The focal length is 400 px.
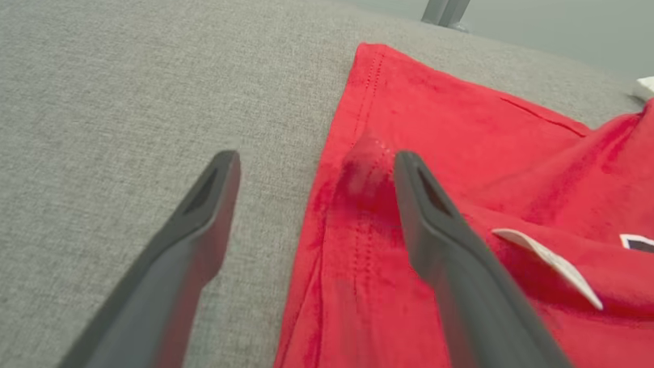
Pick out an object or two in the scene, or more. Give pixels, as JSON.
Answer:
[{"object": "garment", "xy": [597, 349]}]

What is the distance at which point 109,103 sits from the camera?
7.09 inches

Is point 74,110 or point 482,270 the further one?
point 74,110

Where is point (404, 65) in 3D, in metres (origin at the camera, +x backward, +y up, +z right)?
(-0.233, 0.072, 0.047)

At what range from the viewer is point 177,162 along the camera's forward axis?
0.550ft

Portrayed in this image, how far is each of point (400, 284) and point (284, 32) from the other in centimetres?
18.8

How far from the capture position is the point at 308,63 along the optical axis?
0.778 feet

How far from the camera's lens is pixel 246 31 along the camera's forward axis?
0.25 m

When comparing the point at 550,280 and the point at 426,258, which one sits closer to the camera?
the point at 426,258

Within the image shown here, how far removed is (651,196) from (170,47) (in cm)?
26.5

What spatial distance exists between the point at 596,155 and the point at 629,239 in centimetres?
5.3

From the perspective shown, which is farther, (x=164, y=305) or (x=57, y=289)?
(x=57, y=289)

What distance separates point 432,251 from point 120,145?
5.56 inches

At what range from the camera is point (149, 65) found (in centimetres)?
20.5

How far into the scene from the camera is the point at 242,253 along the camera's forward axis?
14.9cm

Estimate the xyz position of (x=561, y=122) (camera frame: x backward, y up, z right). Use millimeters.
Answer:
(-244, 38, 144)

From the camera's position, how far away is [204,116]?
18.8cm

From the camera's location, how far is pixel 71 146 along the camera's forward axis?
0.16 metres
